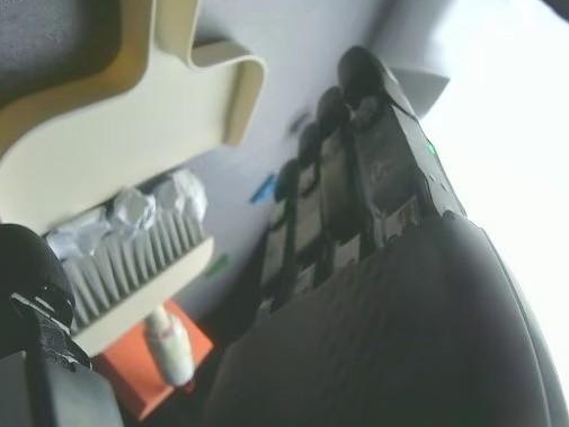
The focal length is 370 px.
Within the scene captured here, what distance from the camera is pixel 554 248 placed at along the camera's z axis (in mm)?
444

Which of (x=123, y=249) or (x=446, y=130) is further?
(x=446, y=130)

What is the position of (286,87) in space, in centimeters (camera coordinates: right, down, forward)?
(0.2, -11.5, 34.4)

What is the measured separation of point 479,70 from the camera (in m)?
0.368

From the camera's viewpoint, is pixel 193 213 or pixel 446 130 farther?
pixel 446 130

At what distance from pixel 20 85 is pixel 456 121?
40.0 cm

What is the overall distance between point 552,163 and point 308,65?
0.920ft

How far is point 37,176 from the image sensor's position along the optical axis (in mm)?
195

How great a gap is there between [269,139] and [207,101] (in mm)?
143

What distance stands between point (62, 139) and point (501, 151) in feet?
1.367

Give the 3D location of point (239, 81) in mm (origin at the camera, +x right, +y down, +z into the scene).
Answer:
(-32, -94, 271)

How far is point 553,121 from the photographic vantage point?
35.6 cm

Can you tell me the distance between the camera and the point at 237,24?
238 mm

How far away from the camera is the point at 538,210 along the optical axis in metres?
0.427

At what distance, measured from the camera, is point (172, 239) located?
1.131 ft

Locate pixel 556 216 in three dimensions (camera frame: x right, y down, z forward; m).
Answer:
(0.319, 0.004, 0.419)

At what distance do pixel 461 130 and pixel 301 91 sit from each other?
19.3cm

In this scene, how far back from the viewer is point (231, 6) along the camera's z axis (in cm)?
22.4

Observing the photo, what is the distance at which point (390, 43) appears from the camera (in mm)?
406

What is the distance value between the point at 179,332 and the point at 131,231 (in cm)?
16.1

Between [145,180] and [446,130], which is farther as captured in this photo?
[446,130]
